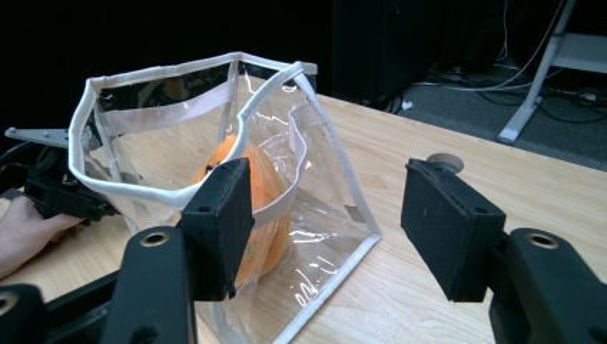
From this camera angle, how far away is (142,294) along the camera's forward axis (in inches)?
2.06

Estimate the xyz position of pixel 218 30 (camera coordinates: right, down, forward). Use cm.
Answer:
(-37.8, -62.9, 138.5)

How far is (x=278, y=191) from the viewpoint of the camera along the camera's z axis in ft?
0.93

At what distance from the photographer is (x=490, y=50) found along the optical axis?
1.76 metres

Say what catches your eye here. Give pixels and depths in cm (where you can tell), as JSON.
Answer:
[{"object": "orange ball", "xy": [274, 237], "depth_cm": 29.3}, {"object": "bag", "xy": [315, 144]}]

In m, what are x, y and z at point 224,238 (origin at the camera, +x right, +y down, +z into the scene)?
(-0.019, 0.016, 0.074)

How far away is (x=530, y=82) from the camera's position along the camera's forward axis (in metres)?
1.72

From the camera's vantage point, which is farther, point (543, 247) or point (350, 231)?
point (350, 231)

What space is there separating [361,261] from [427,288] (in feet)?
0.23

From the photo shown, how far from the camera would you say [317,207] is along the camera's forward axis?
40.7 centimetres

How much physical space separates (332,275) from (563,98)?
1955 mm

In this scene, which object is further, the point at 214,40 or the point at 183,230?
the point at 214,40

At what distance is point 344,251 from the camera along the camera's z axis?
0.35 m

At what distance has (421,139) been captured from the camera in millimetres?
493

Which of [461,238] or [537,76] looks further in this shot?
[537,76]

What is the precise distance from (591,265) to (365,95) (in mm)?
1462

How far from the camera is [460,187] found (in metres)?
0.08

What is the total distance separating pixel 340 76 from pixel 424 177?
166.5 cm
